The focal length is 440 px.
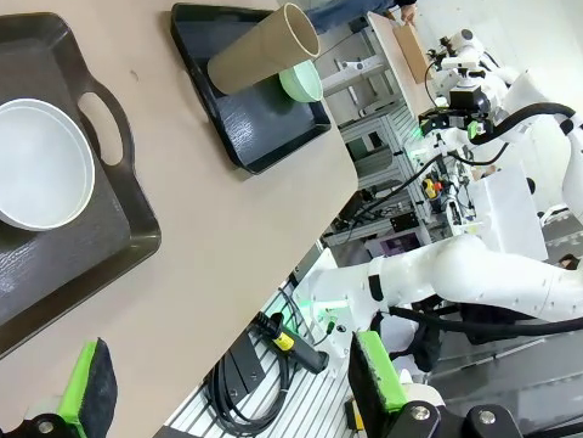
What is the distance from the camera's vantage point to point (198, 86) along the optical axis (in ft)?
2.011

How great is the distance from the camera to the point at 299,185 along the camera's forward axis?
0.805 m

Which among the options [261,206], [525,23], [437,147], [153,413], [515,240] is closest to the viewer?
[153,413]

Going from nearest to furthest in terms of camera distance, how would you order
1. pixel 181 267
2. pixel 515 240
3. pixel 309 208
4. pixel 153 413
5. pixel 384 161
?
1. pixel 153 413
2. pixel 181 267
3. pixel 309 208
4. pixel 515 240
5. pixel 384 161

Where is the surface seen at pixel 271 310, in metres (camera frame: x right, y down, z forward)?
(-0.039, 0.185, 0.873)

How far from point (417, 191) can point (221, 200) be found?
1.928 m

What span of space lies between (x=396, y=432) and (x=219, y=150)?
0.572 m

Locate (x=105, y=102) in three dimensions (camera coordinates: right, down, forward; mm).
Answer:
(-194, -123, 423)

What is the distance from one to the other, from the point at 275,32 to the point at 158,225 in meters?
0.309

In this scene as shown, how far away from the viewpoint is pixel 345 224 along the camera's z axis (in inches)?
104.20

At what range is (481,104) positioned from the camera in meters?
0.807

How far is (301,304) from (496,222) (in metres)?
1.687

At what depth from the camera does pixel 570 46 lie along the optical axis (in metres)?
3.441

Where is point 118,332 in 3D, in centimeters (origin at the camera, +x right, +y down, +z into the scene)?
(-17.1, 11.3, 40.4)

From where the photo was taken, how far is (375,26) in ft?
6.618

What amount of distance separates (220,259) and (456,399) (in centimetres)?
362.8

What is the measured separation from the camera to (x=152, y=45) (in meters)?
0.561

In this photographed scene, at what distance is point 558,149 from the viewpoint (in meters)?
3.758

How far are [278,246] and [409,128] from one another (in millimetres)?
2129

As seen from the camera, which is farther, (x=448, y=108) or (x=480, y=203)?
(x=480, y=203)

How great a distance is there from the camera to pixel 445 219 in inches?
89.93

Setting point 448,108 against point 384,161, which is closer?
point 448,108

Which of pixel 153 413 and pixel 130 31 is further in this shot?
pixel 130 31
